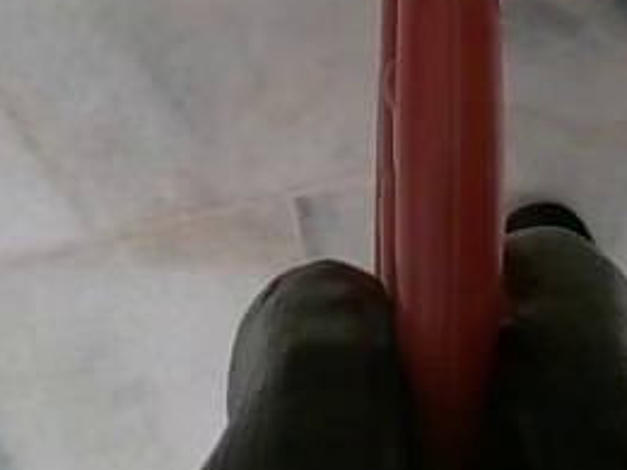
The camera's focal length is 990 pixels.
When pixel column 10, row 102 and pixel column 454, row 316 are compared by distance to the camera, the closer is pixel column 454, row 316.
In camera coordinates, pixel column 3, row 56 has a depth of 27 inches.
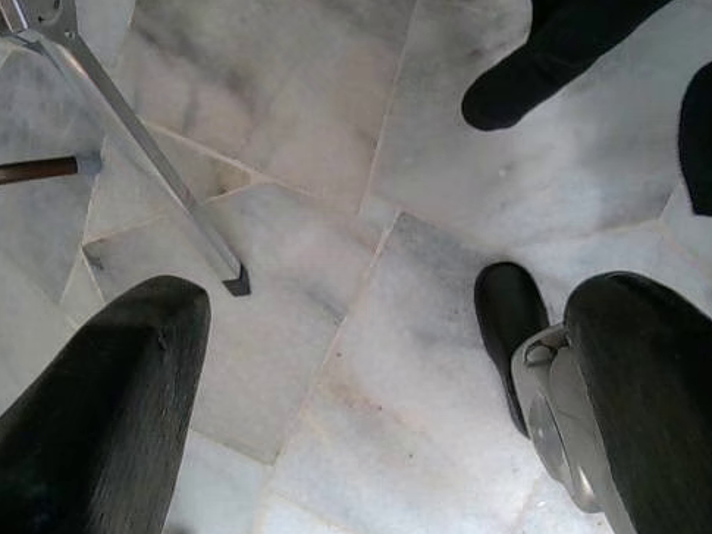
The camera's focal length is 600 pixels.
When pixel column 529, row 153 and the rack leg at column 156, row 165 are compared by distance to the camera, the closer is the rack leg at column 156, row 165.
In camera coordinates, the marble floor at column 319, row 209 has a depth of 26 inches.
